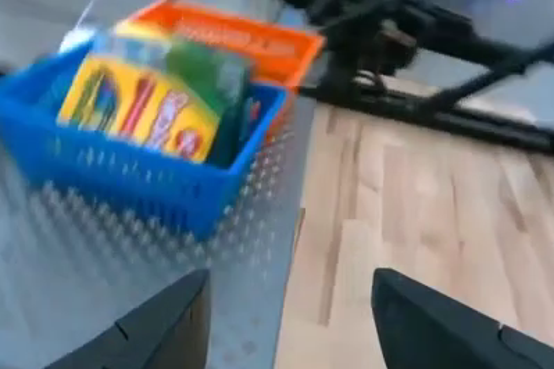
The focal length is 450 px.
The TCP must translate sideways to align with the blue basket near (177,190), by 5.1 centimetres to the left.
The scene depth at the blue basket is 23.8 centimetres.
